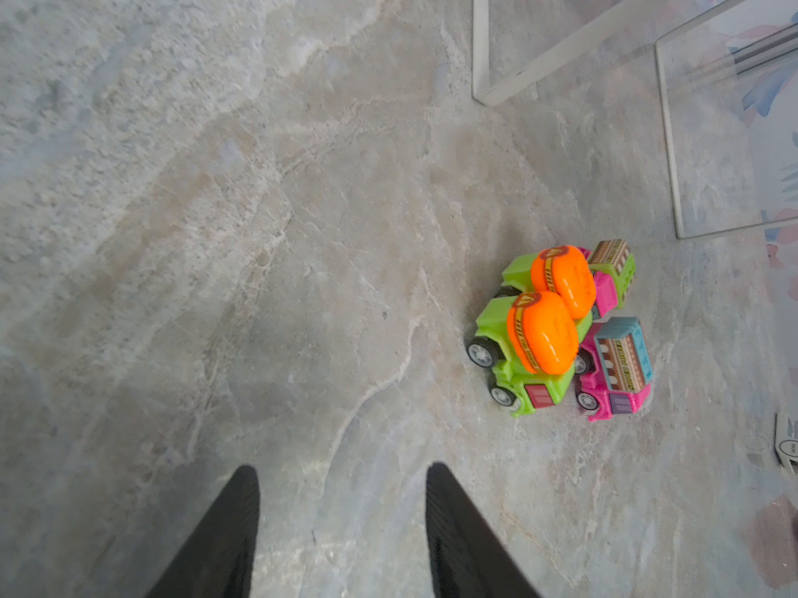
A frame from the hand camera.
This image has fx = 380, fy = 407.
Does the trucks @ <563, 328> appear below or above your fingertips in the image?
above
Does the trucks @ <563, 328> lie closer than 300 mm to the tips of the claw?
yes
